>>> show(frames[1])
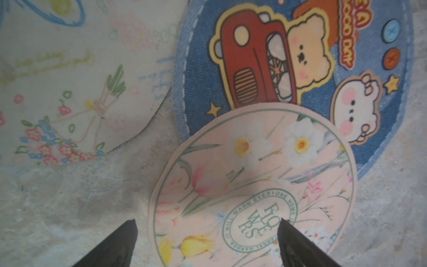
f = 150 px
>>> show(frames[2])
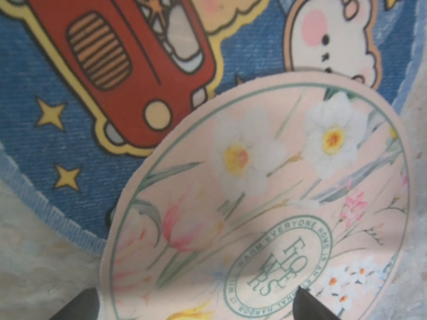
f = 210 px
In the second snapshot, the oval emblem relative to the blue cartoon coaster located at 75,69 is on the right.
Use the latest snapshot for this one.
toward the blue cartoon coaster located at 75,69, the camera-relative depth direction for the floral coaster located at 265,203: closer
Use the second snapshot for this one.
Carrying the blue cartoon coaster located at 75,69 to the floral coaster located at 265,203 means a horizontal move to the right in the frame.
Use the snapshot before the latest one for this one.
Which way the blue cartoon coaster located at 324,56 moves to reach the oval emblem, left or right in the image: left.
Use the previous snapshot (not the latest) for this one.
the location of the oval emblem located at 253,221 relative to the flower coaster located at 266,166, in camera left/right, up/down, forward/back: 7 mm to the left, 45 mm down and 10 mm forward
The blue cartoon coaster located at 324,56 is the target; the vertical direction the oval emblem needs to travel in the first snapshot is up.
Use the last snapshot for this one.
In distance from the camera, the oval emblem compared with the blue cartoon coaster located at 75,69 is farther.
